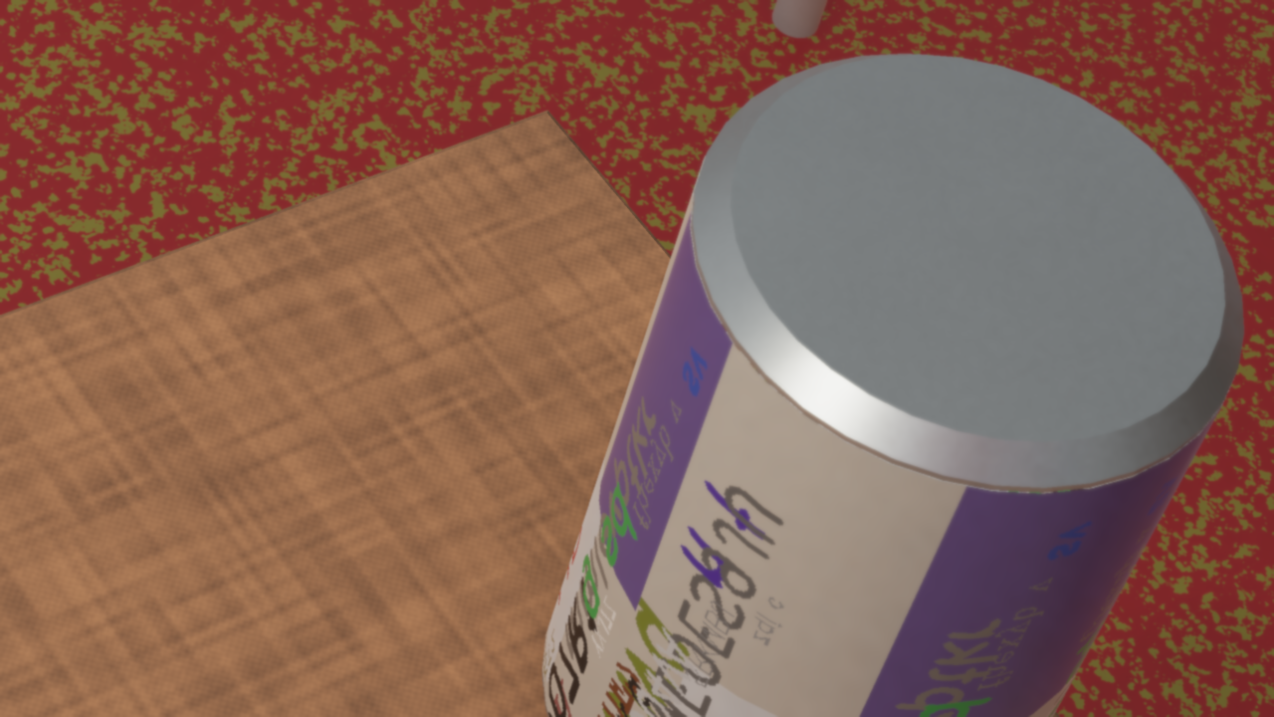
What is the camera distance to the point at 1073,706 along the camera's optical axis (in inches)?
67.98

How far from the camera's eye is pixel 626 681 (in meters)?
0.475

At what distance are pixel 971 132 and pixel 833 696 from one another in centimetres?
7.7

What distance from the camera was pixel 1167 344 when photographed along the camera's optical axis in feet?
1.416

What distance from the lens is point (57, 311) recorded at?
0.539m

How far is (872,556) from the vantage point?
429 mm

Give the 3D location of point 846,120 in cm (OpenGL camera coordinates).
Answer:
(2.7, 3.1, -44.5)

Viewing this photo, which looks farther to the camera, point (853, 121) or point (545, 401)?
point (545, 401)

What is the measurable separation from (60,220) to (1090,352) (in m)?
1.411

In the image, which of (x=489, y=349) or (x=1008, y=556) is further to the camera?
(x=489, y=349)

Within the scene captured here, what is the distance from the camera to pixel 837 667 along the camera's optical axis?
0.447m

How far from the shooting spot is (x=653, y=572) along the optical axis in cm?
45.8

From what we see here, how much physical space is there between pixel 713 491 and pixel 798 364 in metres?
0.028

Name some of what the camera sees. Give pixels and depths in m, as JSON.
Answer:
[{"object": "can", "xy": [897, 406], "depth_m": 0.415}]

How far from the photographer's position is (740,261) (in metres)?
0.426

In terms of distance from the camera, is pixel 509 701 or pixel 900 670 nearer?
pixel 900 670

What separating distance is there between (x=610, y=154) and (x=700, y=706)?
1452 mm

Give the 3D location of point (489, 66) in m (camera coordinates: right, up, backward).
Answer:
(-0.084, 0.166, -1.931)
